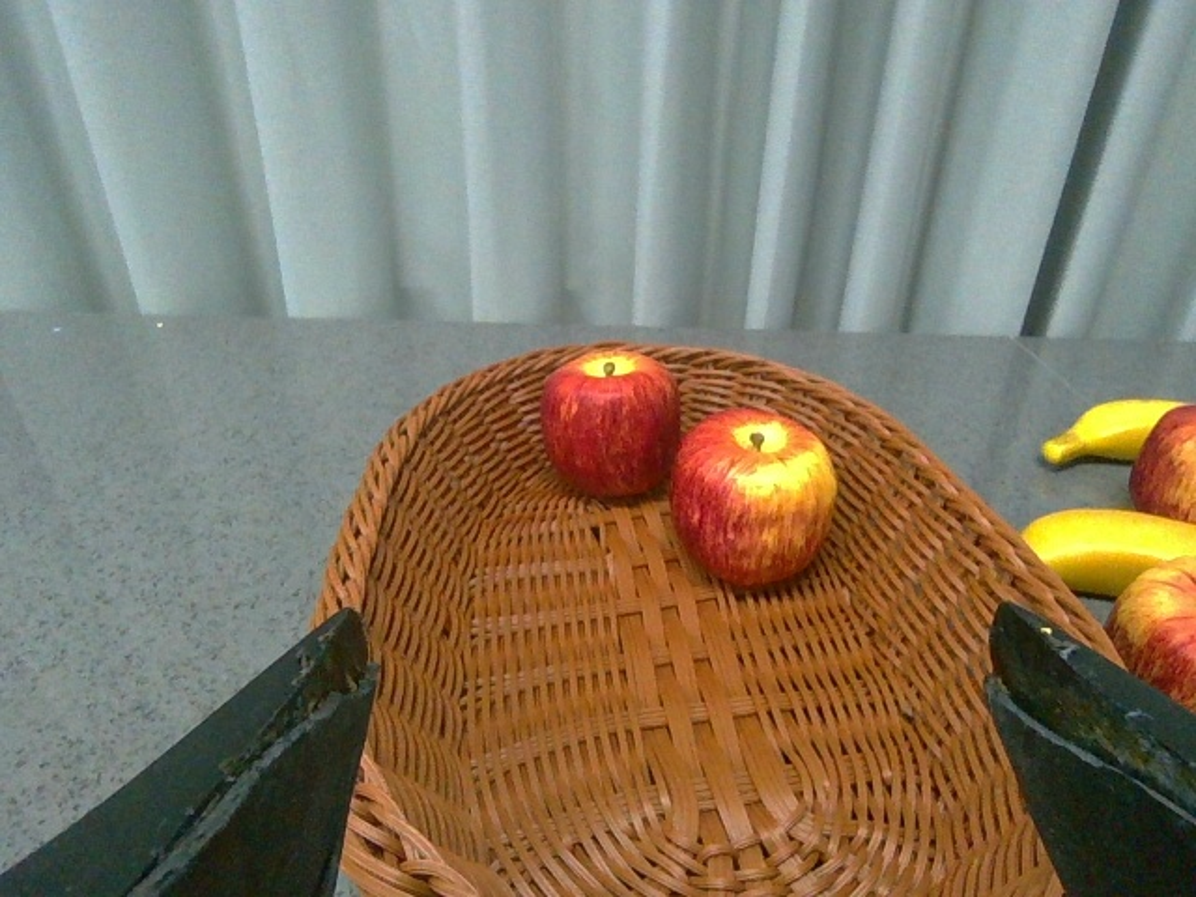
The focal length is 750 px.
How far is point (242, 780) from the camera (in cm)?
6.9
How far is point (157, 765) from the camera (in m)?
0.070
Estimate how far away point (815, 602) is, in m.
0.319
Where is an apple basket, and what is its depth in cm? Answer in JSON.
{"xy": [604, 720], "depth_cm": 26.2}
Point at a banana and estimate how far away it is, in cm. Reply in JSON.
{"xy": [1110, 430], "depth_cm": 44.2}
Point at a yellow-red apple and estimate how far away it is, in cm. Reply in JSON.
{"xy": [1152, 621], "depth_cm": 25.2}
